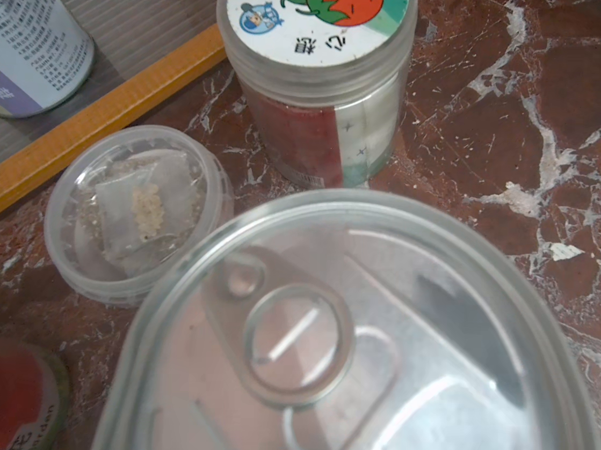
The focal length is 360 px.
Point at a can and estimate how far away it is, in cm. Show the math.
Position in the image: (317, 10)
Endpoints: (229, 59), (410, 59)
Span in pixels = 410 - 229 = 181 px
True span ≈ 7.3 cm
Distance from the camera = focal length × true span / span in pixels = 360 × 7.3 / 181 = 14.5 cm
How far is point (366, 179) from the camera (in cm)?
21.1
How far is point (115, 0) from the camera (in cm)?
27.7
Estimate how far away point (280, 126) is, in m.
0.164
